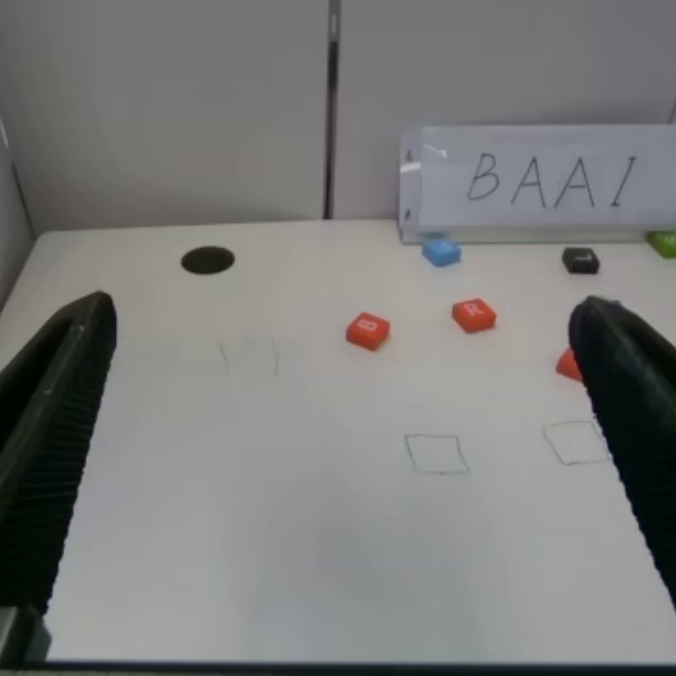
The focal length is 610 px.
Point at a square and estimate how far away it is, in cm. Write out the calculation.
Pixel: (434, 449)
Edges: (410, 454), (462, 454)
Apparent span = 462 - 410 = 52 px
Real span: about 4.0 cm
Depth = focal length * real span / apparent span = 610 * 4.0 / 52 = 46.9 cm
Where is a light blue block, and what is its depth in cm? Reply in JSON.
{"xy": [442, 252], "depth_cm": 65.0}
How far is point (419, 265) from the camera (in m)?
0.659
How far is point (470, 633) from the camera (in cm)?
35.0
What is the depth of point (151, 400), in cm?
50.0
